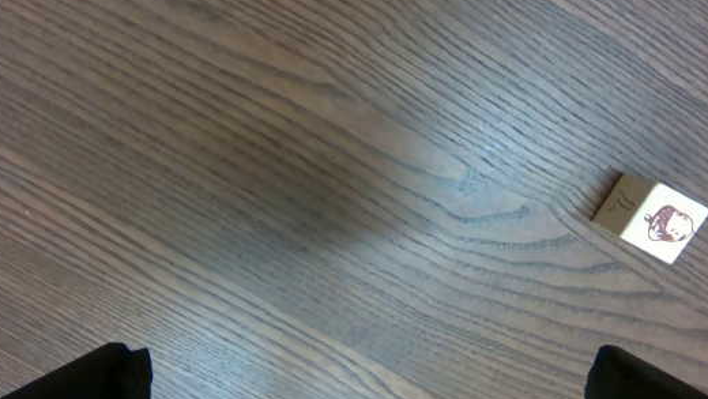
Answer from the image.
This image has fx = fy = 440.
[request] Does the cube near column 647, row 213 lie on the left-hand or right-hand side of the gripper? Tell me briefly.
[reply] Going by the photo, right.
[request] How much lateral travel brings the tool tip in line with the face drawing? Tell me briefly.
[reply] 151 mm right to line up with the face drawing.
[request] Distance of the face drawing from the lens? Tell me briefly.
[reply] I'd say 206 mm.
